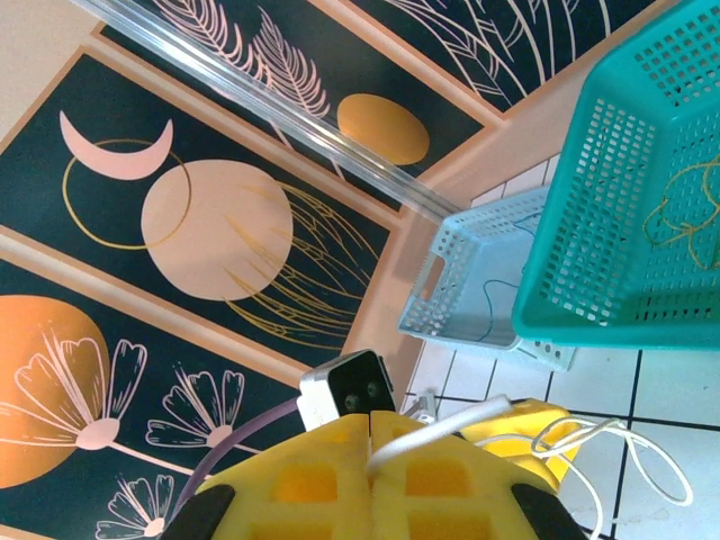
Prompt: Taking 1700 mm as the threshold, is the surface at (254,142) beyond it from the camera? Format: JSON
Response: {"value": false}

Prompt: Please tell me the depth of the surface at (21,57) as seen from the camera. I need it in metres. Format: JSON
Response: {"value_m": 0.683}

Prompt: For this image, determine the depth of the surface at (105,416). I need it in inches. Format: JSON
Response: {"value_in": 25.4}

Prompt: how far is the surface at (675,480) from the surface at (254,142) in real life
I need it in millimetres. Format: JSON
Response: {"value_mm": 758}

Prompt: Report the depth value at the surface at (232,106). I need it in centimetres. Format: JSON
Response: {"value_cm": 80.6}

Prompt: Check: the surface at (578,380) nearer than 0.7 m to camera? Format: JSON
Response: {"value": true}

